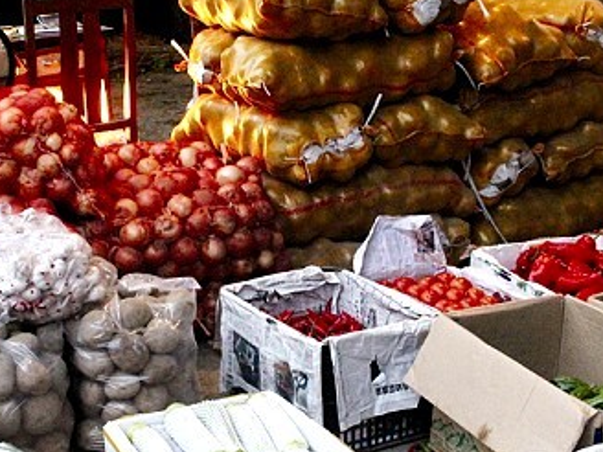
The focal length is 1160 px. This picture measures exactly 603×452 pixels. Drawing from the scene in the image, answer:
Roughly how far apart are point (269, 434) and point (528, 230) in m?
2.57

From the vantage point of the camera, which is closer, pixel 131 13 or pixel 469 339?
pixel 469 339

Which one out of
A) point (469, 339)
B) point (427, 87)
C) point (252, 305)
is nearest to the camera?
point (469, 339)

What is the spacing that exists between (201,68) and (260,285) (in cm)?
140

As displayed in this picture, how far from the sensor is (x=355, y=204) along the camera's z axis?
17.1ft

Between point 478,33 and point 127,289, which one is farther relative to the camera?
point 478,33

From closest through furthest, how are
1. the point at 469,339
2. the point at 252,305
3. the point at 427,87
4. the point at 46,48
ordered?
the point at 469,339 → the point at 252,305 → the point at 427,87 → the point at 46,48

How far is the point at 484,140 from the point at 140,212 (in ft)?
5.70

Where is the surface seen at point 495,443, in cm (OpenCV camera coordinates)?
(59, 66, 348)

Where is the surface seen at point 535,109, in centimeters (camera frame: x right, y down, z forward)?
(113, -56, 565)

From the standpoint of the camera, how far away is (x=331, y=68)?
16.8ft

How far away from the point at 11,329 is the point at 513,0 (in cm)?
327

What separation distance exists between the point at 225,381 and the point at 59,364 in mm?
860

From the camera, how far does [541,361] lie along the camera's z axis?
167 inches

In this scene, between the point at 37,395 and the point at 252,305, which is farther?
the point at 252,305

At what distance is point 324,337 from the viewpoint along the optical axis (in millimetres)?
4254

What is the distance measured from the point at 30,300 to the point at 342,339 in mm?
1055

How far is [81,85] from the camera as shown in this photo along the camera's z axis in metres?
6.45

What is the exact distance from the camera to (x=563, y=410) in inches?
128

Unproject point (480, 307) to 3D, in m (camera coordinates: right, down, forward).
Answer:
(0.64, 0.29, 4.10)

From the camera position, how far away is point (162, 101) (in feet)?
33.3

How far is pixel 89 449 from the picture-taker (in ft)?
13.3

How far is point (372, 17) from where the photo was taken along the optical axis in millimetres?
5134
